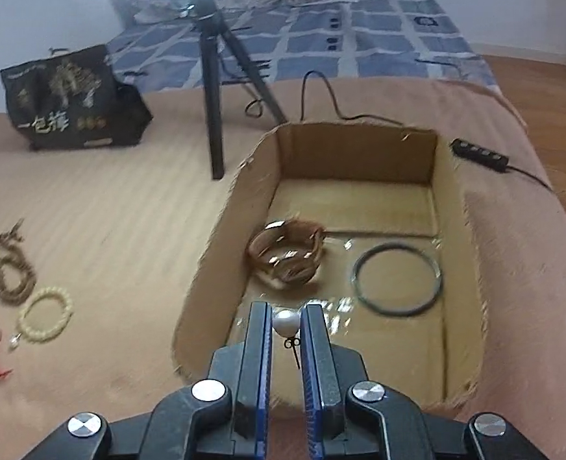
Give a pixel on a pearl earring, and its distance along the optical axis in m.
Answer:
(285, 324), 0.122 m

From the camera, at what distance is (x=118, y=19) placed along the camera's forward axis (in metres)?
1.11

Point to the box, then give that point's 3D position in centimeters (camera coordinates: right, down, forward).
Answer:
(454,212), at (13.4, -1.3, 29.3)

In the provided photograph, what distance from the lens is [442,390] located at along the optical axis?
23.0cm

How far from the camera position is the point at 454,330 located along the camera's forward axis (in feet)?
0.81

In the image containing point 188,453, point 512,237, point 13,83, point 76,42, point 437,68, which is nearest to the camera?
point 188,453

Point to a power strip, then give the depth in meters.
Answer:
(480, 152), 0.405 meters

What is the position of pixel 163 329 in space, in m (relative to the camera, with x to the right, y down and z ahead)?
(-0.093, 0.080, 0.299)

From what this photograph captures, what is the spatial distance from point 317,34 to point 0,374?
2.824 feet

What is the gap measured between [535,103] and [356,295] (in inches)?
49.95

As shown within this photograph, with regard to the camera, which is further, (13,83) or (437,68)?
(437,68)

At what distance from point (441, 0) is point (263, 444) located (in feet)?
5.67

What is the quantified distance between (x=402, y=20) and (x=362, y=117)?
576mm

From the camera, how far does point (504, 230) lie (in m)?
0.34

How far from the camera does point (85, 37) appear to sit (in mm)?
968

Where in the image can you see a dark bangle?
(398, 279)

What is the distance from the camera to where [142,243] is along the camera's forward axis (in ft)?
1.23

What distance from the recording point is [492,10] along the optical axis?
4.310 feet

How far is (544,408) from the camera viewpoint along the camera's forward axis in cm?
21.1

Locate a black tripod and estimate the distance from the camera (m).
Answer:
(211, 69), 0.402 m

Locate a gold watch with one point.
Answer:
[285, 254]

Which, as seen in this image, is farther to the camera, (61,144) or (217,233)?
(61,144)

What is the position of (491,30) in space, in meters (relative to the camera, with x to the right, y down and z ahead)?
(0.892, -0.837, 1.375)
